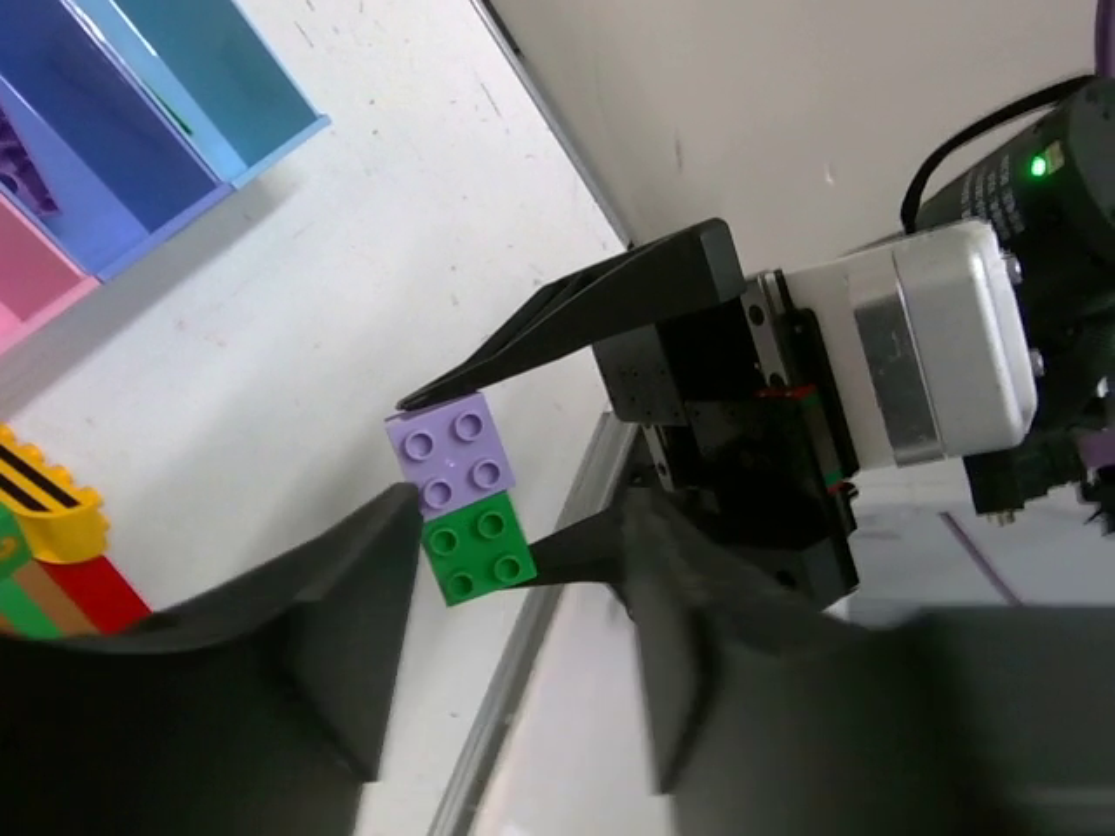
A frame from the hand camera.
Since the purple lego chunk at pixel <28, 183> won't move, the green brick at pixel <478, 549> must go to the left in the image to meet it.
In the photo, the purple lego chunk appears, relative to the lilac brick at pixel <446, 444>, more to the left.
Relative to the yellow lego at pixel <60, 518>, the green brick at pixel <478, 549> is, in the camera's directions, 6.1 inches to the right, 0.3 inches down and 0.9 inches back.
